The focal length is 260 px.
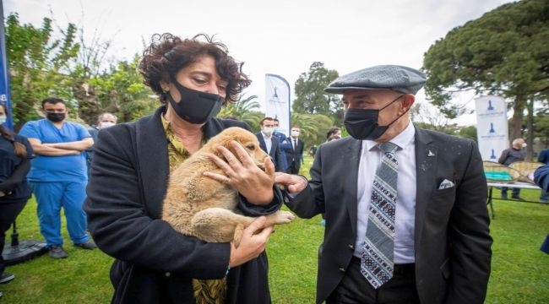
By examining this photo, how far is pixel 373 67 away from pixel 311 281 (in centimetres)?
381

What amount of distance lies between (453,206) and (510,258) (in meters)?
5.48

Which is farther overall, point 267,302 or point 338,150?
point 338,150

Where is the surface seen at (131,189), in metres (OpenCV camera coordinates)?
(-0.85, 0.22, 1.54)

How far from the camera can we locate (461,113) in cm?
2861

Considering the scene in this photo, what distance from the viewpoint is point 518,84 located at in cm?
2262

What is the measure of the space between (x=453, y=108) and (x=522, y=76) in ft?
24.1

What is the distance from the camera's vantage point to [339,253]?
2146 millimetres

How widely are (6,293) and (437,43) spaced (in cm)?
3658

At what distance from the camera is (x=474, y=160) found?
6.61 ft

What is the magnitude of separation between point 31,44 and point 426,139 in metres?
13.7

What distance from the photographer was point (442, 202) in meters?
1.92

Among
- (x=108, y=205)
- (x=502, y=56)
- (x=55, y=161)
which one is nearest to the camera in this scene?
(x=108, y=205)

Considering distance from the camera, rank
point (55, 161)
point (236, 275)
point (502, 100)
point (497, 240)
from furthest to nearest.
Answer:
point (502, 100), point (497, 240), point (55, 161), point (236, 275)

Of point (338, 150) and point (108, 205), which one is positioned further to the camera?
point (338, 150)

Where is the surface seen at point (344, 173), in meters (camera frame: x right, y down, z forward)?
(0.60, 0.19, 2.25)

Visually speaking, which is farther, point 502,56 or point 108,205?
point 502,56

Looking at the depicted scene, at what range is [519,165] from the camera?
8.24 metres

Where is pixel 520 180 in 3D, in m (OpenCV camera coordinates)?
(7.26, 0.83, 7.68)

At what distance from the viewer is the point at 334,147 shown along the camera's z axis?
2520mm

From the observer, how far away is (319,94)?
69375 mm

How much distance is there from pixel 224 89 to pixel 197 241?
123cm

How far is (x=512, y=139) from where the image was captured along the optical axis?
26047mm
